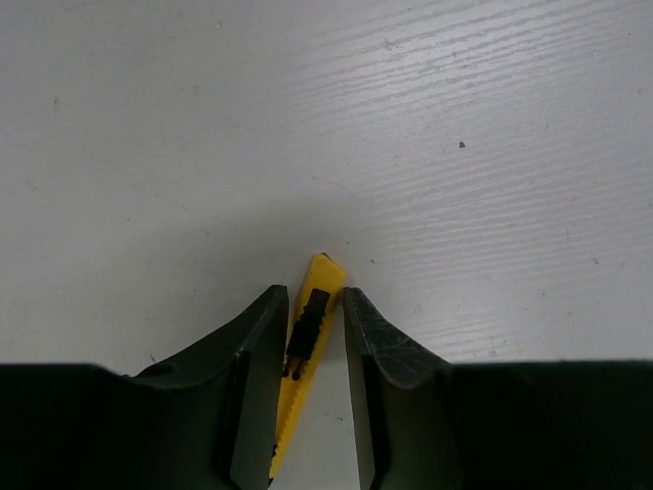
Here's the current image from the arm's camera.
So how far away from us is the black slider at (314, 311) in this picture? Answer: 149 mm
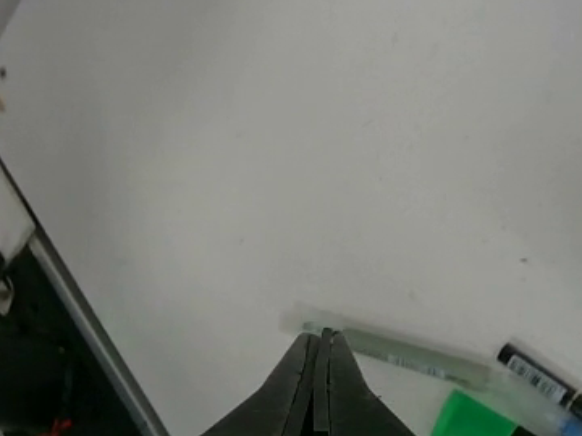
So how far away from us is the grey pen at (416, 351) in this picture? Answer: 291 mm
